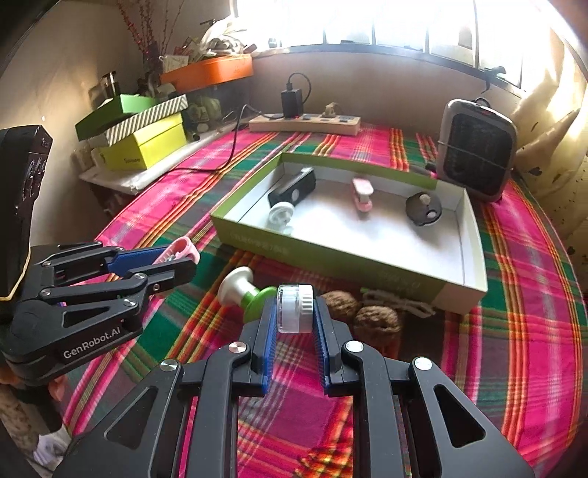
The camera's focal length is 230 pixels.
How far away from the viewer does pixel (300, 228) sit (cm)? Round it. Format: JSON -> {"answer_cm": 23}
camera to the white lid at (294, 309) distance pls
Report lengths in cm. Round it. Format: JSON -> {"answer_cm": 11}
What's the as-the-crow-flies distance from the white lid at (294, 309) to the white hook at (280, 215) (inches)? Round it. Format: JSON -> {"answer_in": 5}
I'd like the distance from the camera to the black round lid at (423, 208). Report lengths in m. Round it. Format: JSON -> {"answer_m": 0.21}
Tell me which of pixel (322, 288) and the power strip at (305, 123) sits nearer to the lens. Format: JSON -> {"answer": "pixel (322, 288)"}
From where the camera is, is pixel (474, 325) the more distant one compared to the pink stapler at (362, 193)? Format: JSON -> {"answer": false}
